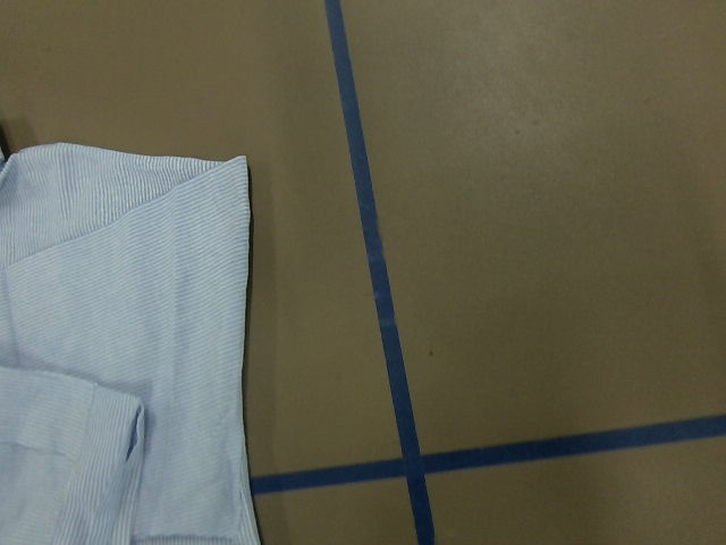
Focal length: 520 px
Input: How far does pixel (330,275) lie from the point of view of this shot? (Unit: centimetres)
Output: around 30.6 centimetres
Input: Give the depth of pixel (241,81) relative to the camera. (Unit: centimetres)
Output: around 33.7 centimetres
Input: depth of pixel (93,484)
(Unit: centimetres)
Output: around 31.8 centimetres
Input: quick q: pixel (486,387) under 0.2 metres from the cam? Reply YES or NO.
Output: NO
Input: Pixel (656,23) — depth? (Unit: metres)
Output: around 0.277 metres
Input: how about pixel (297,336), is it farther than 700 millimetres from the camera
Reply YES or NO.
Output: NO
